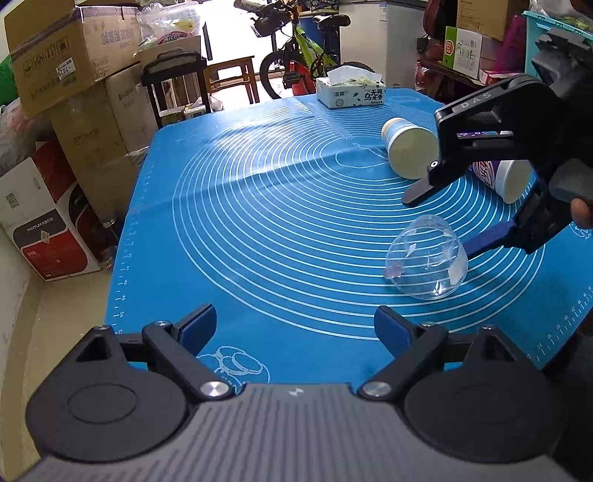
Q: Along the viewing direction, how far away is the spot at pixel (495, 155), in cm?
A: Maybe 13.7 centimeters.
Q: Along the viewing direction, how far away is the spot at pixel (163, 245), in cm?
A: Maybe 27.3 centimeters.
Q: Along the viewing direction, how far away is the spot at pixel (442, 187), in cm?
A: Maybe 17.5 centimeters.
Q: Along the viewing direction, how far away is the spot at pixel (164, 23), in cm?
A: Maybe 56.3 centimeters.
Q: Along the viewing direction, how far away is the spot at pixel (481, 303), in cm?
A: Maybe 19.6 centimeters.
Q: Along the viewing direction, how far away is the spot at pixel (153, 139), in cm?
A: Maybe 49.9 centimeters.
